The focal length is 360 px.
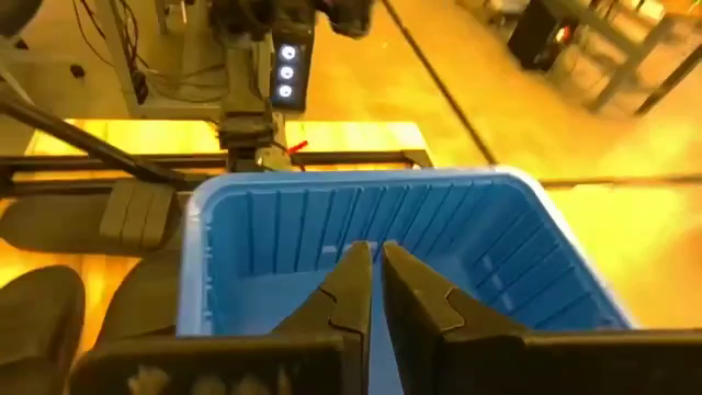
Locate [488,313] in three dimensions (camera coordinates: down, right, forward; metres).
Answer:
(0.022, 0.026, 0.066)

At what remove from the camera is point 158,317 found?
41.5 centimetres

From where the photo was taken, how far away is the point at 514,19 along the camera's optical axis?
3393mm

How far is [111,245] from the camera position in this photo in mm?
477

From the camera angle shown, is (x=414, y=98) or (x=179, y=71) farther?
(x=414, y=98)

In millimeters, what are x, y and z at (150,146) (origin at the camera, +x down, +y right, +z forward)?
(-86, -347, 617)

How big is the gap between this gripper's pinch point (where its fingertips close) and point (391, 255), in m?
0.013

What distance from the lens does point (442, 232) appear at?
547 mm

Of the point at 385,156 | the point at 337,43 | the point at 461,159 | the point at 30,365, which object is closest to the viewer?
the point at 30,365

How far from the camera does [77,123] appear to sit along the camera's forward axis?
0.621m

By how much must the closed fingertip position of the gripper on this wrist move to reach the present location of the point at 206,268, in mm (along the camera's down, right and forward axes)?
(47, -142, 215)

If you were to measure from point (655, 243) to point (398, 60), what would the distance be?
2.052 m

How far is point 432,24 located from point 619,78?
5.303 feet

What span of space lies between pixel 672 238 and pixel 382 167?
2242mm

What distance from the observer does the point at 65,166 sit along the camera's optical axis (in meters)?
0.551

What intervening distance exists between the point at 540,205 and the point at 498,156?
6.303ft

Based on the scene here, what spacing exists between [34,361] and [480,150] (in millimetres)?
2236

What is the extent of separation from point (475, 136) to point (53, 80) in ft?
7.729

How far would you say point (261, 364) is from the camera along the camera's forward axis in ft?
0.111

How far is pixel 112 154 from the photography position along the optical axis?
497mm

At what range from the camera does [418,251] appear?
56.9 centimetres

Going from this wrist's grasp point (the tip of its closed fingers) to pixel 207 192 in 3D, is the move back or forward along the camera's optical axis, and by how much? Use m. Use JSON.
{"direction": "forward", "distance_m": 0.261}

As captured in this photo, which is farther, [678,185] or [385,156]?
[678,185]

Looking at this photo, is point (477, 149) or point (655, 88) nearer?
point (477, 149)

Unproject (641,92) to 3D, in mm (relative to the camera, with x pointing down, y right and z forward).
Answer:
(-850, 2396, 2902)

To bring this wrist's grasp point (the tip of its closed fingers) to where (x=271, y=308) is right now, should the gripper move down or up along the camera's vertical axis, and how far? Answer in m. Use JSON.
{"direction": "down", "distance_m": 0.134}

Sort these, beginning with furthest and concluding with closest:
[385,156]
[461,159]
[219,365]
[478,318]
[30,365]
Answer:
1. [461,159]
2. [385,156]
3. [30,365]
4. [478,318]
5. [219,365]
